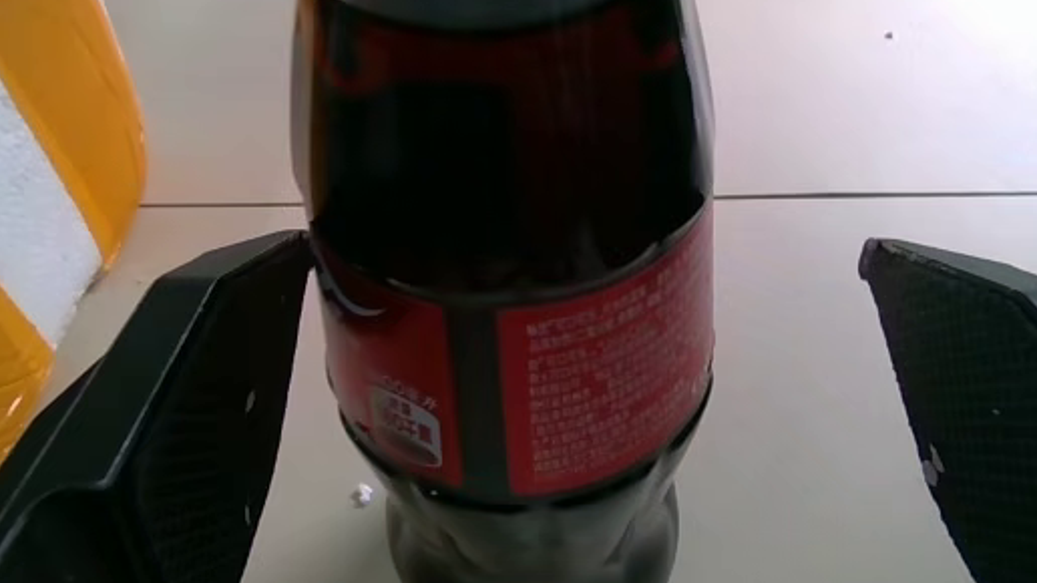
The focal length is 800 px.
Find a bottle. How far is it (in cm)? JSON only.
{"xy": [535, 270], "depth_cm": 7.7}
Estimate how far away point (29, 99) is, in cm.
19.7
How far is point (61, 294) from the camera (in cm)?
21.0
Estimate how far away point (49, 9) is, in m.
0.206
